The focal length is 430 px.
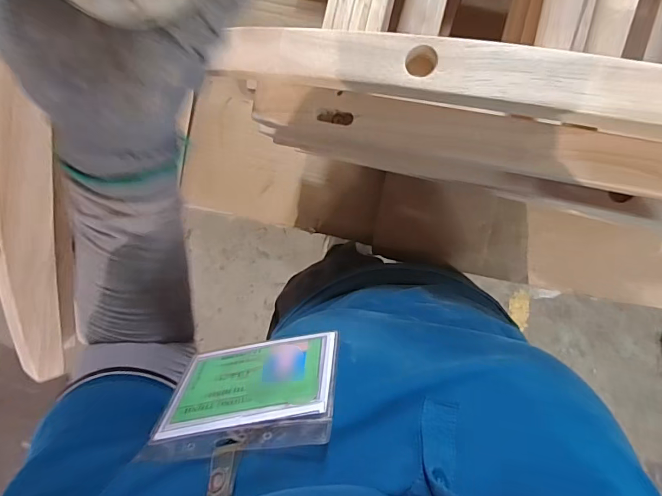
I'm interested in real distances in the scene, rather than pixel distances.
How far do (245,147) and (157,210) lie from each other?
18.27 inches

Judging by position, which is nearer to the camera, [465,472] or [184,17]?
[184,17]

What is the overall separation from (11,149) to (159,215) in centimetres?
21.4

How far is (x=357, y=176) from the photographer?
25.23 inches

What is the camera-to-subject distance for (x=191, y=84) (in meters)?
0.21

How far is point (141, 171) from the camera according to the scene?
222 millimetres

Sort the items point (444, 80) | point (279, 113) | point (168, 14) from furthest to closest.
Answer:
point (279, 113) > point (444, 80) > point (168, 14)

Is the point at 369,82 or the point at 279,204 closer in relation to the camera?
the point at 369,82

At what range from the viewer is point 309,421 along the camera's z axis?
20.8 cm

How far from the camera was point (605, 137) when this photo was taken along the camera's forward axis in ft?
0.86

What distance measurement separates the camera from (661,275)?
596 millimetres

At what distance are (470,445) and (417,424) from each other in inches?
1.11

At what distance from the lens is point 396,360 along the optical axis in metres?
0.26

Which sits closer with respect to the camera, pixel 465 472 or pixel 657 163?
pixel 465 472

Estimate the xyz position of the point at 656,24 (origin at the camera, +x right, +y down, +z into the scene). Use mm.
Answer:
(365, -251, 478)

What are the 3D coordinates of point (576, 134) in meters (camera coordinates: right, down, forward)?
(0.153, -0.071, 0.266)

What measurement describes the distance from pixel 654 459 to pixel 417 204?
4.083 ft

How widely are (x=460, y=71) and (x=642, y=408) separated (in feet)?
4.82

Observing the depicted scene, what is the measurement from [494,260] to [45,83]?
0.58 meters

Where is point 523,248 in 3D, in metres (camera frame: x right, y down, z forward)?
(0.277, 0.000, 0.617)

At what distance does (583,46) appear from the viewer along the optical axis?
267mm

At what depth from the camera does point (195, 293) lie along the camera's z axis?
145.1cm

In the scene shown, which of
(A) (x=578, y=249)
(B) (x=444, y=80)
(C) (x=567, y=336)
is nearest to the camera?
(B) (x=444, y=80)
